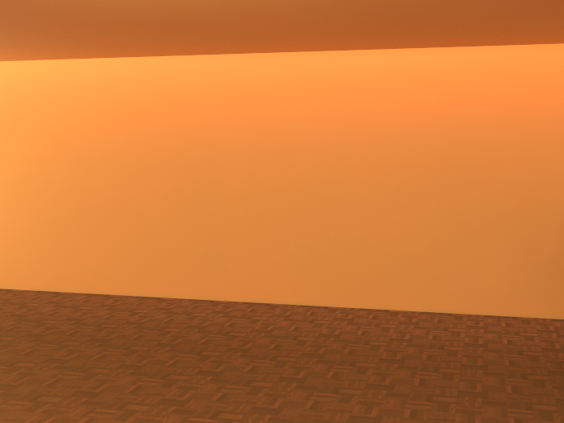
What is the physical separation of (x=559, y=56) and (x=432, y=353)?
2.09 meters

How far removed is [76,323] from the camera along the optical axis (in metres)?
4.64

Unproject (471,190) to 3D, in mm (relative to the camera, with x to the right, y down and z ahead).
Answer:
(1253, -140, 4733)

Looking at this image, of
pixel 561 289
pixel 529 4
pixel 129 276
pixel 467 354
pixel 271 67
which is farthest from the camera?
pixel 129 276

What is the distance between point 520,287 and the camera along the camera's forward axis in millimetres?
4699

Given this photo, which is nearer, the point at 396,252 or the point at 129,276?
the point at 396,252

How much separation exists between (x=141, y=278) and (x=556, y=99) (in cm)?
318

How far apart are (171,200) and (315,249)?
1136 mm

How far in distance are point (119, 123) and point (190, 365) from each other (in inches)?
91.8

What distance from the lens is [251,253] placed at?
5.19 metres

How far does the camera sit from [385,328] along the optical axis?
445cm

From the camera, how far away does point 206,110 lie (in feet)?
17.1

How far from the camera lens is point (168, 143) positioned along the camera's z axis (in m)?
5.30

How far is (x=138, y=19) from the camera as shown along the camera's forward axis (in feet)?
11.3

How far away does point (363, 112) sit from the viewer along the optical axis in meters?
4.89

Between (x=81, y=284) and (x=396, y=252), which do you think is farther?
(x=81, y=284)

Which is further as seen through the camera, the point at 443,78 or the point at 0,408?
the point at 443,78

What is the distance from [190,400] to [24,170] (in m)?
3.13

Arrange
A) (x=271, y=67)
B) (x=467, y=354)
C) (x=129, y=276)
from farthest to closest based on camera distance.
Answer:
(x=129, y=276) → (x=271, y=67) → (x=467, y=354)

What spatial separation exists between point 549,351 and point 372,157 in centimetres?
172

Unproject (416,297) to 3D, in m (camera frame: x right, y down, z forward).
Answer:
(0.91, 0.58, 4.89)

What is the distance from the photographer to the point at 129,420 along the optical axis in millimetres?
2983

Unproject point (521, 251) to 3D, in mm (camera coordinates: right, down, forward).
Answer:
(1563, 261, 4677)
